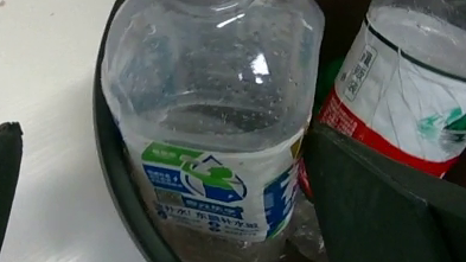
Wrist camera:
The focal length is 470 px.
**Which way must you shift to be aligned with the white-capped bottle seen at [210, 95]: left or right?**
right

